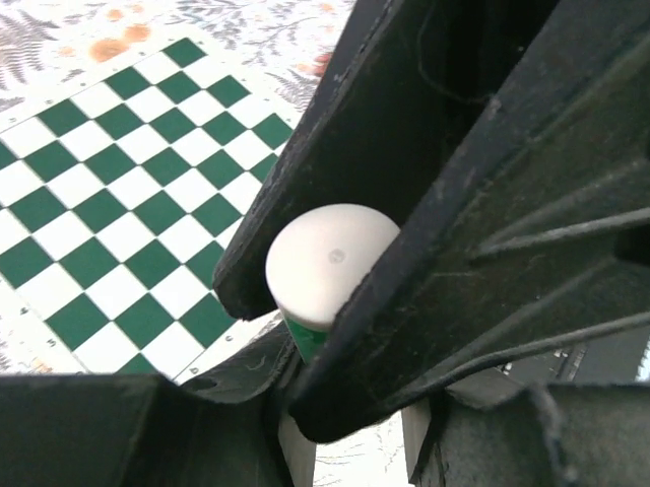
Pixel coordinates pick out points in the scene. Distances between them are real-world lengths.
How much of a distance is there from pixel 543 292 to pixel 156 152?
0.450 metres

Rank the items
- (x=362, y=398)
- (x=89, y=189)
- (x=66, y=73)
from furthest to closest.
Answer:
(x=66, y=73) > (x=89, y=189) > (x=362, y=398)

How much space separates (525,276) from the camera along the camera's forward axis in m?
0.068

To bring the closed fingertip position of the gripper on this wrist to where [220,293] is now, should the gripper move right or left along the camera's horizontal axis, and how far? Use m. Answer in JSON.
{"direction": "left", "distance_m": 0.031}

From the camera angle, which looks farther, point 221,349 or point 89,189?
point 89,189

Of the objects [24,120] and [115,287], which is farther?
[24,120]

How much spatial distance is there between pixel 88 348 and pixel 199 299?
0.305 ft

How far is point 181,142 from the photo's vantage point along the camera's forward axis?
46.8 centimetres

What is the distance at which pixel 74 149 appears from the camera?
451mm

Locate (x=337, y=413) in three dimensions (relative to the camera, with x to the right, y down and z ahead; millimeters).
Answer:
(2, 26, 68)

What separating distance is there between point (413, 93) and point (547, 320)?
0.047 meters

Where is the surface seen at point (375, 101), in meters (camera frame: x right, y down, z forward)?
(0.009, -0.025, 0.076)

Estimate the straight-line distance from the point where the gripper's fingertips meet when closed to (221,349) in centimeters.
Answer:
26.5

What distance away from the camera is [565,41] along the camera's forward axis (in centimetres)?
4.9

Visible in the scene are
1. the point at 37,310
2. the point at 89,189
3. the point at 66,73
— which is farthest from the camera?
the point at 66,73

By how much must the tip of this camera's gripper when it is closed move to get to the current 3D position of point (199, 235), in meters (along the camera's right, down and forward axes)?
(-0.130, -0.027, 0.277)

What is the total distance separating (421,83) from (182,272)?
36.6 cm

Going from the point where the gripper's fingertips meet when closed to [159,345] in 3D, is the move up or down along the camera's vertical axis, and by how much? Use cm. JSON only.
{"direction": "down", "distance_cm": 6.6}

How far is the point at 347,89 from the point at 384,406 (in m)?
0.052

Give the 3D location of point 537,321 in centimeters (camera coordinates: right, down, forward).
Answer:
(3.7, 1.4, 7.2)

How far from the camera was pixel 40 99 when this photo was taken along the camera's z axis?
472mm

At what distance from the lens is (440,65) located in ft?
0.257

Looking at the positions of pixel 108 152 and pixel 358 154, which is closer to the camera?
pixel 358 154

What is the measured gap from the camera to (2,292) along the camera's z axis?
38.7 cm

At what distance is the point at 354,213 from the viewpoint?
3.05 inches

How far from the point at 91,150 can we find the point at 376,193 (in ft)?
1.459

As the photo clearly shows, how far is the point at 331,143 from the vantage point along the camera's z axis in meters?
0.076
